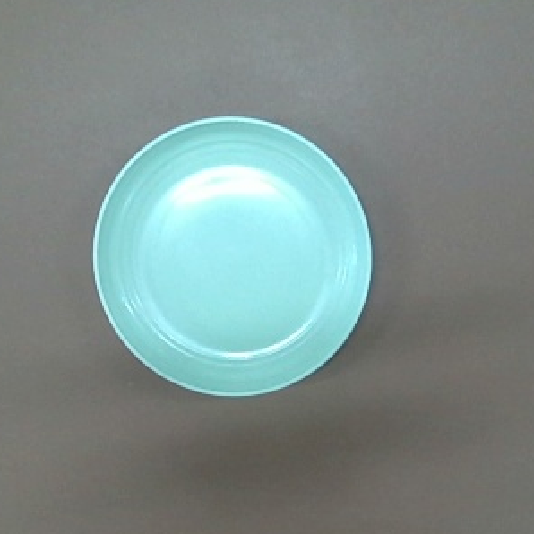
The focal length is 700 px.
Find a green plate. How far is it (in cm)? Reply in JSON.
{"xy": [233, 242], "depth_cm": 50.4}
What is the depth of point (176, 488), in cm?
55.4
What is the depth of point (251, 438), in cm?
54.5
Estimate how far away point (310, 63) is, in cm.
48.5
